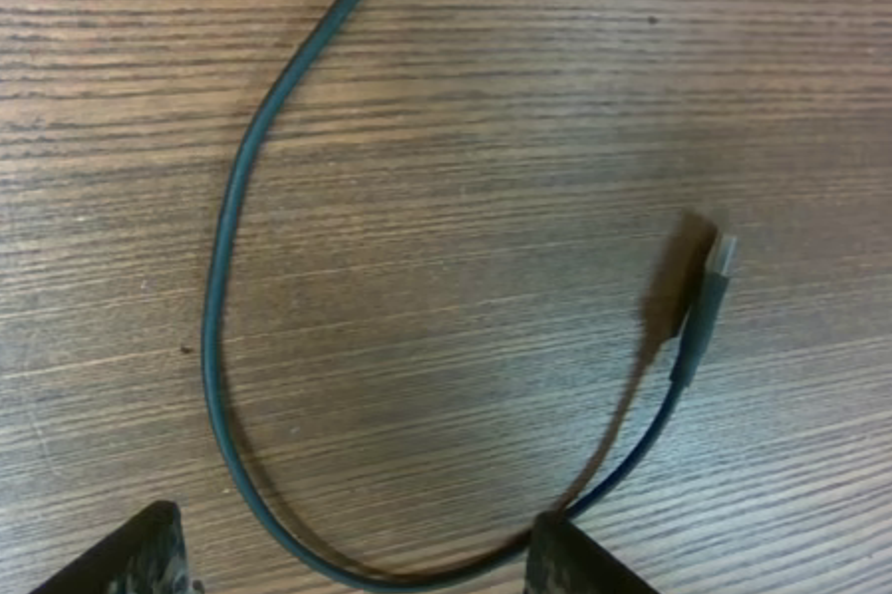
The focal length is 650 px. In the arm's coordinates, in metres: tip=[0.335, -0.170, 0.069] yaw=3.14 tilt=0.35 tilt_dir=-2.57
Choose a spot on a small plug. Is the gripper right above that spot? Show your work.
Small plug: at (706, 306)
Going straight down, the gripper lands at: (271, 359)
Offset right in the image ~ 0.136 m
Offset up in the image ~ 0.006 m
Image right, in the arm's axes = (cos(yaw), sin(yaw)) = (cos(3.14), sin(3.14)) = (-1.000, 0.002)
Image up, in the arm's axes = (-sin(yaw), cos(yaw)) = (-0.002, -1.000)
Move = offset right * image right + offset up * image up = 0.136 * (-1.000, 0.002) + 0.006 * (-0.002, -1.000) = (-0.136, -0.006) m
New position = tip + move = (0.335, -0.170) + (-0.136, -0.006) = (0.199, -0.176) m
Length of the move = sqrt((-0.136)**2 + (-0.006)**2) = 0.136 m
Lined up (within 0.02 m)? 0.136 >= 0.02, so no
